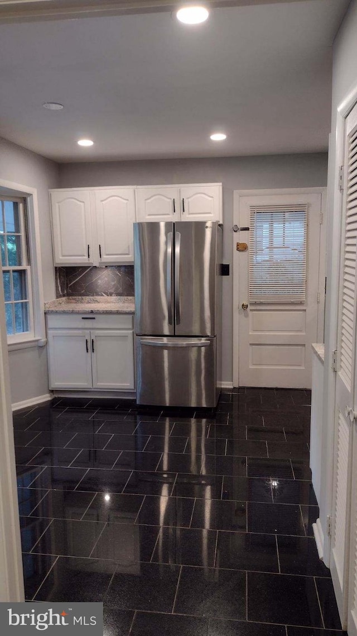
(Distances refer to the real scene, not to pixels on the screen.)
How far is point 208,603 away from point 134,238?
3.13 metres

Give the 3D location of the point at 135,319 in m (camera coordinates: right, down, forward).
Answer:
(-0.43, 0.01, 4.43)

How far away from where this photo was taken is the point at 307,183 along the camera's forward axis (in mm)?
4672

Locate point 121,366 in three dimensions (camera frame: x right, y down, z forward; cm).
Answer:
(-60, 50, 465)

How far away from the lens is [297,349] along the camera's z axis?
16.1 feet

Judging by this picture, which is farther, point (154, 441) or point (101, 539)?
point (154, 441)

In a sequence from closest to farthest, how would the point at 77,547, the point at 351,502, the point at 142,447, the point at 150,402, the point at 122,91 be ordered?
1. the point at 351,502
2. the point at 77,547
3. the point at 122,91
4. the point at 142,447
5. the point at 150,402

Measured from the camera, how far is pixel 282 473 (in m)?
3.05

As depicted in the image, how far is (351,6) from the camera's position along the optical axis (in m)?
1.81

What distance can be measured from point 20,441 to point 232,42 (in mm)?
3196

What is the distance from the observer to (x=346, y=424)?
5.74 ft

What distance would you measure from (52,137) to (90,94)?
1170 millimetres

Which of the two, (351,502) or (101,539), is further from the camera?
(101,539)

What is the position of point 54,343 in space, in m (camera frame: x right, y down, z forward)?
(-1.31, 0.27, 4.73)

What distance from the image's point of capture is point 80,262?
4871 mm

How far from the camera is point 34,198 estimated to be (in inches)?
177

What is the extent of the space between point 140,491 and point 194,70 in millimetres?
2545

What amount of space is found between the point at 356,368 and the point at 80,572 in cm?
159

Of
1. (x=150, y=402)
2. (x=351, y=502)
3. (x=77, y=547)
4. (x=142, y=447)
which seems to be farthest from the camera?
(x=150, y=402)

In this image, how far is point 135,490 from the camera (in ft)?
9.38

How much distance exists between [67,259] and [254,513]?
10.9ft

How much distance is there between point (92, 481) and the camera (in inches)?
117

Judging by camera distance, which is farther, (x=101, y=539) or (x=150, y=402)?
(x=150, y=402)
